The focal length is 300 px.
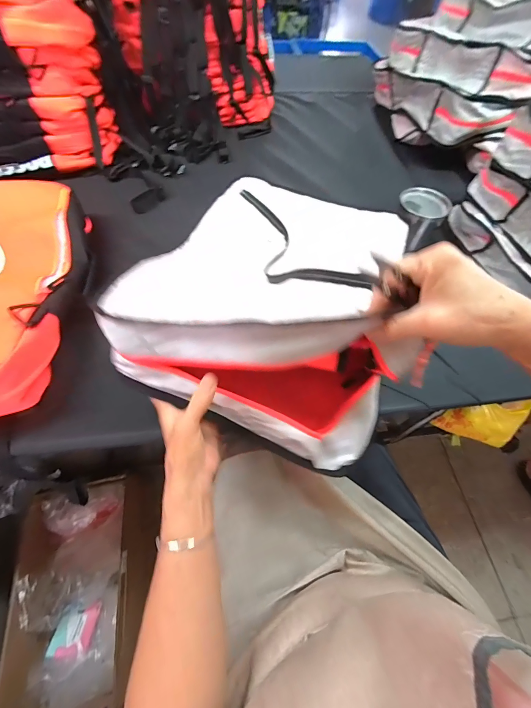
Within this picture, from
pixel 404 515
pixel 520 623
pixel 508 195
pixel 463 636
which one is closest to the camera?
pixel 463 636

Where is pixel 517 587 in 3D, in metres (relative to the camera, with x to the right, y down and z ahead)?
(0.832, 0.771, 0.982)

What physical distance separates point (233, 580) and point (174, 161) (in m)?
0.889

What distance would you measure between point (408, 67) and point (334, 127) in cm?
25.5

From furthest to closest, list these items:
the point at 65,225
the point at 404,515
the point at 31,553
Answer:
the point at 31,553 → the point at 65,225 → the point at 404,515

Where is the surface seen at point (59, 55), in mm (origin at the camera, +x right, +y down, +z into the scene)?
(-435, -629, 626)

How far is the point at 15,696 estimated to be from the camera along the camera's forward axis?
0.624m

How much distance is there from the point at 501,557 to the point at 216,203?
1.415 metres

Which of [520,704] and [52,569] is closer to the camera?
[520,704]

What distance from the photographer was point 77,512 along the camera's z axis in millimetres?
742

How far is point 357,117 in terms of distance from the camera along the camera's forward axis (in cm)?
98.1

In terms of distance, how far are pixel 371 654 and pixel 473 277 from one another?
29.7 cm

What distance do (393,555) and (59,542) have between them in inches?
32.39

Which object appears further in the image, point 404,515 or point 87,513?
point 87,513

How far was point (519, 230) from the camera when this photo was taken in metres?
0.631

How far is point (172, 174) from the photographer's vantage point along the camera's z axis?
804 mm

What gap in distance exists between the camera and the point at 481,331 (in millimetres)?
222

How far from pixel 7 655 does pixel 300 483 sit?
0.743 m

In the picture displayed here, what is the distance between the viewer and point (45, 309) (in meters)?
0.442

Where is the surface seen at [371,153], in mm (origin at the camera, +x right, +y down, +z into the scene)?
(311, -590, 872)

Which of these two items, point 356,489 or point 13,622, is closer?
point 356,489

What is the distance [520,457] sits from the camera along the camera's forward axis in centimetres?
113.9

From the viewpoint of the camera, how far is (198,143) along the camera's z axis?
834mm
